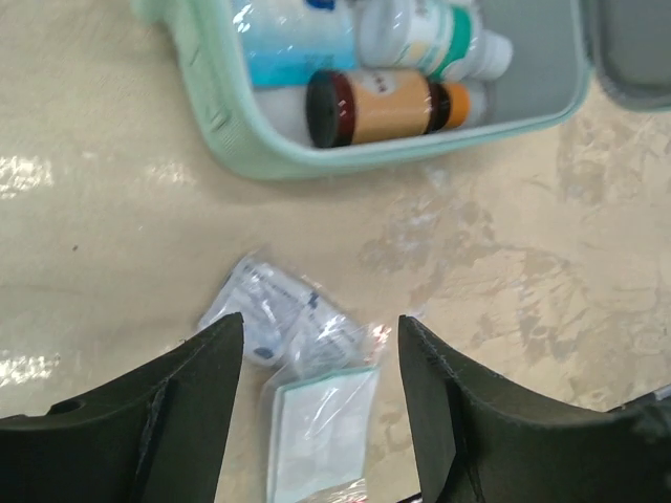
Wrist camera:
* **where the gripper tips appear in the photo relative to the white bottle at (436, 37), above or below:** Below.
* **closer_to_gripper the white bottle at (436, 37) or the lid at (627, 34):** The white bottle.
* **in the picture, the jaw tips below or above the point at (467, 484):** Above.
